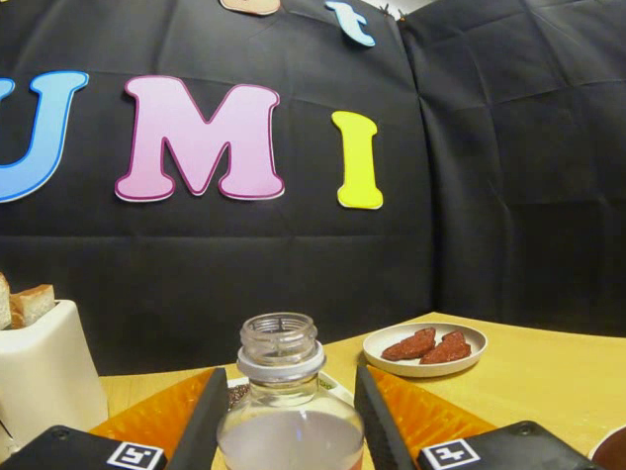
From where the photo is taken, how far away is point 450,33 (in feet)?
3.241

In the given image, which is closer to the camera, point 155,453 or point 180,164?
point 155,453

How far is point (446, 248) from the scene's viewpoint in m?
1.035

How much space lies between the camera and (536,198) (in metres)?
0.822

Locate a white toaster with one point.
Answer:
(16, 377)

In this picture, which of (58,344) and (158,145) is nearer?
(58,344)

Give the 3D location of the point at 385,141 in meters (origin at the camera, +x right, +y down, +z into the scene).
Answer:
(0.218, -0.323, 0.922)

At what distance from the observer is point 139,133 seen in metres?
0.504

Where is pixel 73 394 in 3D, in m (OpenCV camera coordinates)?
(-0.188, 0.145, 0.173)

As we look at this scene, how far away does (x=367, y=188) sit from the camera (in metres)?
0.846

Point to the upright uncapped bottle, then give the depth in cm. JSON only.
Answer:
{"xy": [291, 450], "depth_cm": 9.0}

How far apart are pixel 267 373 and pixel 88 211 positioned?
0.506 meters

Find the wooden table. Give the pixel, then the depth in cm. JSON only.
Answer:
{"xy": [546, 386], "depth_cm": 28.9}

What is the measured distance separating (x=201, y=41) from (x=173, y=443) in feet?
2.665

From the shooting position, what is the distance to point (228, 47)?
63.3cm

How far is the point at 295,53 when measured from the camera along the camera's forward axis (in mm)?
753

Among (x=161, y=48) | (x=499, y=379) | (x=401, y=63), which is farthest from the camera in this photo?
(x=401, y=63)

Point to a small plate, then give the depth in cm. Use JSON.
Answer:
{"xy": [424, 350], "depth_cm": 46.4}

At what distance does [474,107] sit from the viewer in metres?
0.959

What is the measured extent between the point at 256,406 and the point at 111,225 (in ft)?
1.615
